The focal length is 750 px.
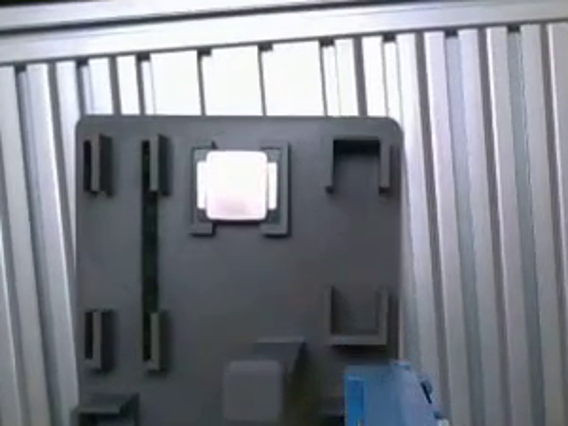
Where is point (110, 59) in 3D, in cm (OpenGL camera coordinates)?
(-11.0, 9.7, -50.3)

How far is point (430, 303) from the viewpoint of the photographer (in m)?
0.474

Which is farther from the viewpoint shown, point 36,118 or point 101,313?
point 36,118

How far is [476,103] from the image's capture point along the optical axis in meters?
0.481

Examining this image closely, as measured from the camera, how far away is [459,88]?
48.4 centimetres

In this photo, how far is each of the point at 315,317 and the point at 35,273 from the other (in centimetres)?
18.4

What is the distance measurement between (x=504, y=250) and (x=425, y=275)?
54mm

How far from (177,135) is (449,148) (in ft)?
0.568

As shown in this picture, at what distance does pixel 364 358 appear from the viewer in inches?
18.33

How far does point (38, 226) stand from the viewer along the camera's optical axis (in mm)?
499

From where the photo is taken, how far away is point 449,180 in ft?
1.570

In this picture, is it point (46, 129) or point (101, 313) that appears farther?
point (46, 129)

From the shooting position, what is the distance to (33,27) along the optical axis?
0.510 meters

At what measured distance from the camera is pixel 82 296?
0.486 meters

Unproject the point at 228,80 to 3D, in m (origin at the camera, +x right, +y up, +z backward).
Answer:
(-0.035, 0.084, -0.496)

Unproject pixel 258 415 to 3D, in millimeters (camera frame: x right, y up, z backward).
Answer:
(-12, -93, -338)

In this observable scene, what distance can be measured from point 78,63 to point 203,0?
9.0 centimetres

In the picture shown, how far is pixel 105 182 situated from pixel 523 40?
27.9 cm

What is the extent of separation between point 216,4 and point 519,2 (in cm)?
19.4

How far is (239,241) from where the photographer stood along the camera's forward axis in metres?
0.480
